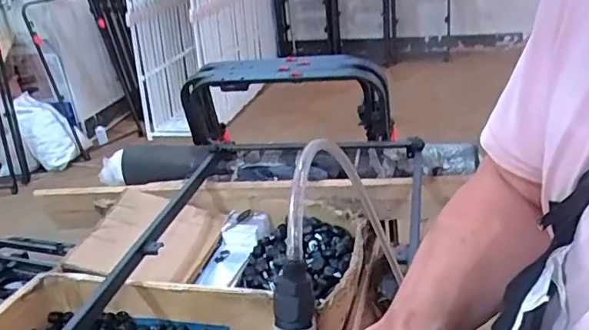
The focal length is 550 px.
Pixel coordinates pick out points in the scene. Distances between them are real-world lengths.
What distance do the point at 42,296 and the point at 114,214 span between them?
27.9 centimetres

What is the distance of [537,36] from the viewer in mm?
398

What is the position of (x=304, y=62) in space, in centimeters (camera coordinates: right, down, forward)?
(2.3, -24.8, 132.7)

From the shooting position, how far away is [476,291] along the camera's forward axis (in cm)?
43.5

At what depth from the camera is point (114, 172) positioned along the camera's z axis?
1519 mm

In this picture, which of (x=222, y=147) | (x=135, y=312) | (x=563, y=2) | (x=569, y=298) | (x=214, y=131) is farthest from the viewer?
(x=214, y=131)

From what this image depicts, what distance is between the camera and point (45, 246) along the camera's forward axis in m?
2.090

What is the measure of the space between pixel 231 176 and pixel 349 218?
13.14 inches

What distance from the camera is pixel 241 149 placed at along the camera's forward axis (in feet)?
4.344

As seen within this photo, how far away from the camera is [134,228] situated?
1.225m

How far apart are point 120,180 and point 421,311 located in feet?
4.203

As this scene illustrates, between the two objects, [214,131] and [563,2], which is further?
[214,131]

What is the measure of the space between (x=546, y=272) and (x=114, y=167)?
52.75 inches

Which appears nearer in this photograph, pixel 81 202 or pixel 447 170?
pixel 447 170

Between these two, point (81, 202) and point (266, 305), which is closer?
point (266, 305)

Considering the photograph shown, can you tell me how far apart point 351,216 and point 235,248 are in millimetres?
253

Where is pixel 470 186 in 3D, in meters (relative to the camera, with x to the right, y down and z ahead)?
(0.162, 0.020, 0.503)

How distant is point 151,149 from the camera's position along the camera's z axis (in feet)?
4.842

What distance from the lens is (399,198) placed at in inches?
46.78

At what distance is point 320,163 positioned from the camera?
1.205 meters

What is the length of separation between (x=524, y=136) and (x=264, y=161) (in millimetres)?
916

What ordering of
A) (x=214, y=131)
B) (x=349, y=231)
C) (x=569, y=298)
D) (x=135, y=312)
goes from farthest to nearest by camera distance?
(x=214, y=131), (x=349, y=231), (x=135, y=312), (x=569, y=298)

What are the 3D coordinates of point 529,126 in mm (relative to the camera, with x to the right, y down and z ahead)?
(178, -29, 415)
